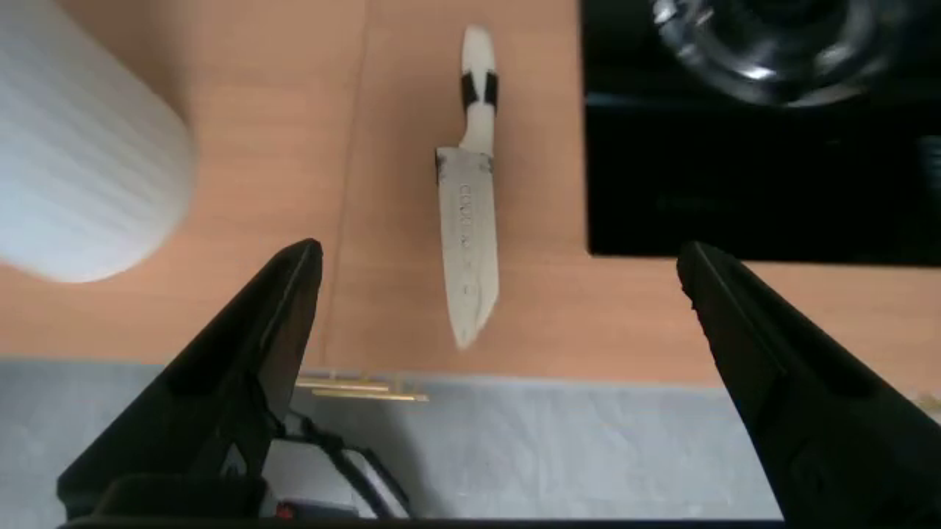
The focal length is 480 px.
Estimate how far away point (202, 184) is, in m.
0.40
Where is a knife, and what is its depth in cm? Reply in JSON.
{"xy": [471, 221], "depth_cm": 37.3}
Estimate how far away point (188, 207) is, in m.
0.39
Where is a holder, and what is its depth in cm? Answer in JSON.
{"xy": [74, 147], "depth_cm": 27.3}
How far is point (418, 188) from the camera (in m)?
0.40
